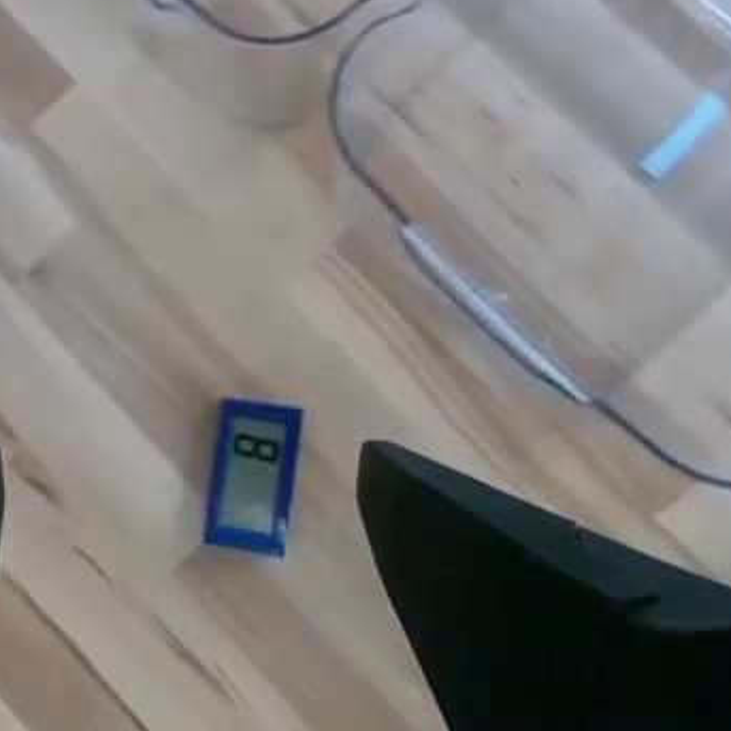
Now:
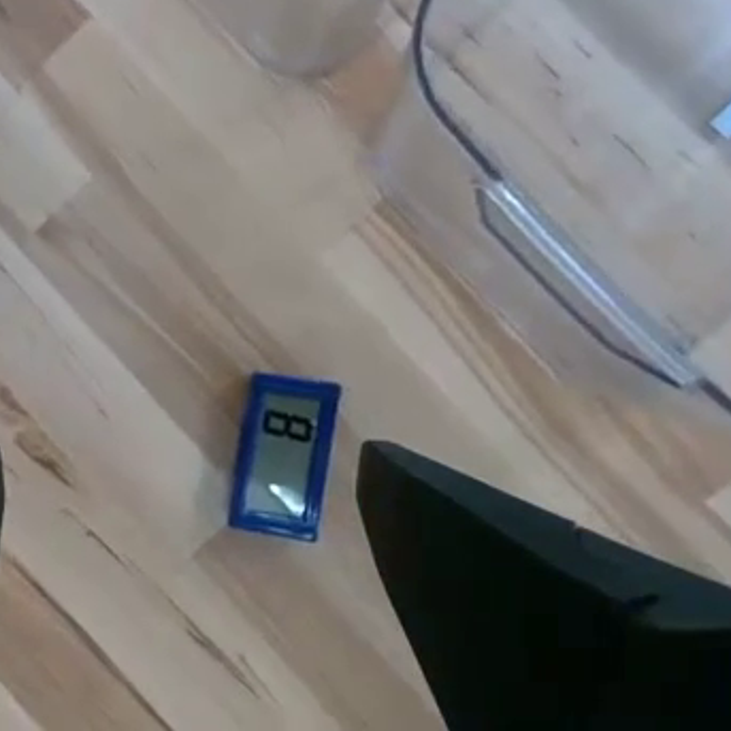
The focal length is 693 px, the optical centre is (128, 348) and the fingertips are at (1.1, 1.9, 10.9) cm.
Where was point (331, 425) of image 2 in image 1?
[296, 446]
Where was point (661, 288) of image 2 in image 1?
[601, 315]
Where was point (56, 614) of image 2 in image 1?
[46, 627]
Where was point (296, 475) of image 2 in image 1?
[265, 494]
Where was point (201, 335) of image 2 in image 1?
[176, 364]
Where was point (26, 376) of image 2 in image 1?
[18, 403]
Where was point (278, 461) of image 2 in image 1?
[248, 481]
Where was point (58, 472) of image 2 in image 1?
[48, 492]
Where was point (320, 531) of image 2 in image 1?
[287, 547]
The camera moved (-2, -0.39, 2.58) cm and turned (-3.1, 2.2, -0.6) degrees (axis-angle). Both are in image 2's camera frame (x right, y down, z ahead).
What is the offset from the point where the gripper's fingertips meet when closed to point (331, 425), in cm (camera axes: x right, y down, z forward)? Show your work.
Match in image 1: (296, 446)
Lens distortion: small
Without the rotation = (296, 446) rotated by (3.1, -2.2, 0.6) degrees = (266, 409)
Disparity in x = 266 - 331 = -65 px
Pixels from centre = 266 - 128 = 138 px
Depth = (focal length * move right - pixels from centre * move ahead) / disparity = (693 * (-2) - 138 * 2.58) / (-65) = (-1386 - 356.04) / (-65) = -1742.04 / (-65) = 26.8 cm
Right of the camera = (x - centre x) * depth / focal length = (331 - 128) * 26.8 / 693 = 7.9 cm
Down from the camera = (y - centre y) * depth / focal length = (425 - 348) * 26.8 / 693 = 3.0 cm
From the fingertips = (right, down, depth) - fingertips = (7.9, 3.0, 26.8) - (1.1, 1.9, 10.9) = (6.8, 1.1, 15.9) cm
Is that point where the fingertips would close? no
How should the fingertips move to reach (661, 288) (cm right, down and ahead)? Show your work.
Match in image 1: (601, 315)
Lens distortion: small
Without the rotation = (601, 315) rotated by (3.1, -2.2, 0.6) degrees = (565, 283)
Disparity in x = 565 - 661 = -96 px
Pixels from centre = 565 - 128 = 437 px
Depth = (focal length * move right - pixels from centre * move ahead) / disparity = (693 * (-2) - 437 * 2.58) / (-96) = (-1386 - 1127.46) / (-96) = -2513.46 / (-96) = 26.2 cm
Right of the camera ~ 20.5 cm
Down from the camera ~ -2.3 cm
From the fingertips = (right, down, depth) - fingertips = (20.5, -2.3, 26.2) - (1.1, 1.9, 10.9) = (19.4, -4.2, 15.3) cm
Is that point where the fingertips would close? no
